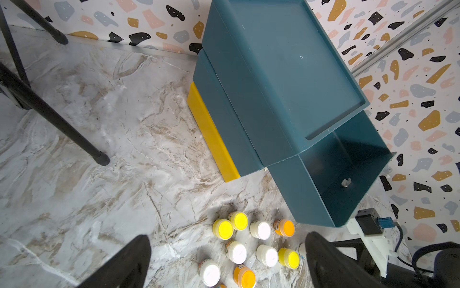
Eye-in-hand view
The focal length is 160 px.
I need to move sideways to line up with the yellow strip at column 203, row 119, and the move is 2 inches left.
The forward offset of the yellow strip from the gripper's fingertips along the gripper's axis is 10 inches.
